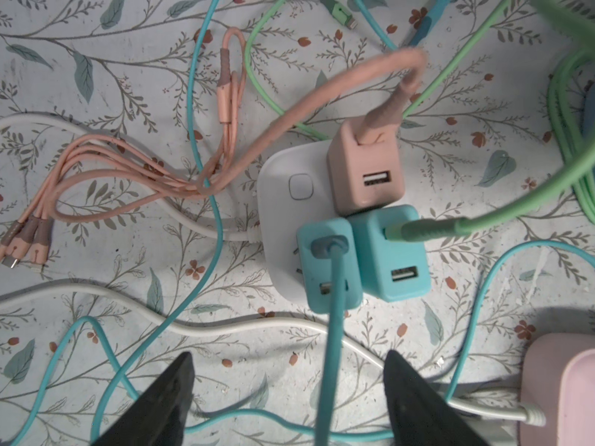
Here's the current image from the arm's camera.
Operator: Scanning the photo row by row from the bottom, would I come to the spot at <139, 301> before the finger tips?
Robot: no
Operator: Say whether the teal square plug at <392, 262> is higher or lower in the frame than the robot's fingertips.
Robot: higher
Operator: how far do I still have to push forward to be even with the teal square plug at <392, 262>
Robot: 0.032 metres
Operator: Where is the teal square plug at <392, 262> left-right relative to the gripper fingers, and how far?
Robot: 0.049 metres to the right
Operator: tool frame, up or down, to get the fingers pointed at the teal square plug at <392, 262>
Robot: up
